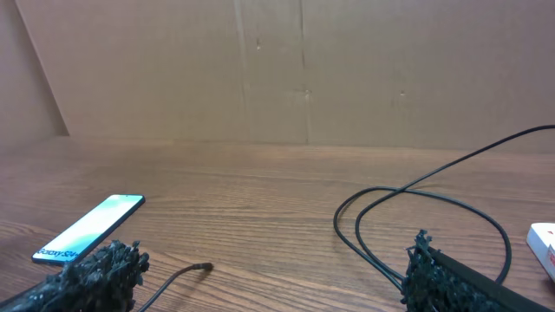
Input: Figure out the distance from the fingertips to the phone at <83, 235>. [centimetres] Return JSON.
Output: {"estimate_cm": 44.2}
